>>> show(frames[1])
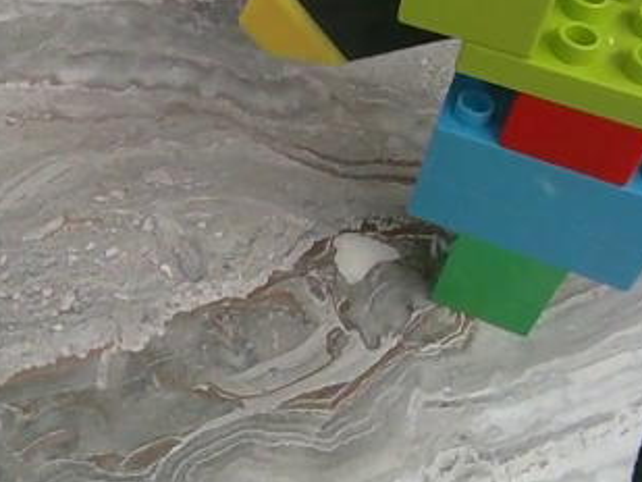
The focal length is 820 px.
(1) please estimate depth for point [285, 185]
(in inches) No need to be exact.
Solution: around 11 inches
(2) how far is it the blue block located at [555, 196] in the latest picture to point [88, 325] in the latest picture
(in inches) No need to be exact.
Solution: around 6 inches
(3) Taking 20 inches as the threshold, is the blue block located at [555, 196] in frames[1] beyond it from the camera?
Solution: no
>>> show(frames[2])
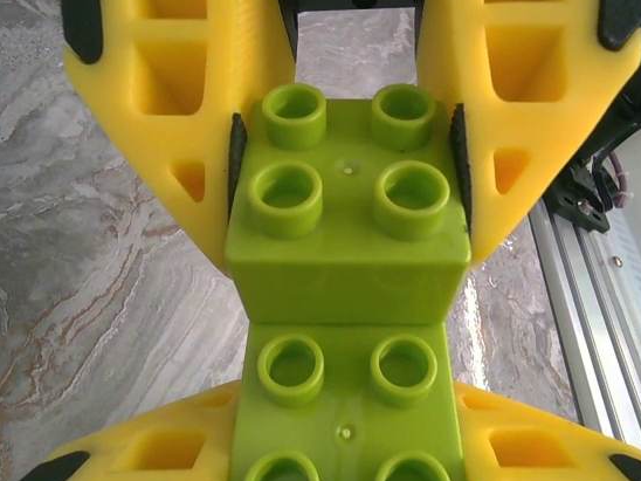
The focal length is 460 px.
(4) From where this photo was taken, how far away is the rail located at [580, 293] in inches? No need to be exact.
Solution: around 13 inches
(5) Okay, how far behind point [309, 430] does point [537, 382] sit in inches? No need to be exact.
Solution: around 7 inches
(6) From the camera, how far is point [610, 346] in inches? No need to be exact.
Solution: around 12 inches
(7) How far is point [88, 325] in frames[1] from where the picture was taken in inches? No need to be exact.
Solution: around 10 inches
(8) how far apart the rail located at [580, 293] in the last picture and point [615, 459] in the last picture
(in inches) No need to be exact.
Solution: around 12 inches
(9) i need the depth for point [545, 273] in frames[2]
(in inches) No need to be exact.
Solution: around 12 inches
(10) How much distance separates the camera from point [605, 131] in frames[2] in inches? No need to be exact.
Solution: around 15 inches
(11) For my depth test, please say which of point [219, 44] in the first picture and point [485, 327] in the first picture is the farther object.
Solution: point [219, 44] in the first picture
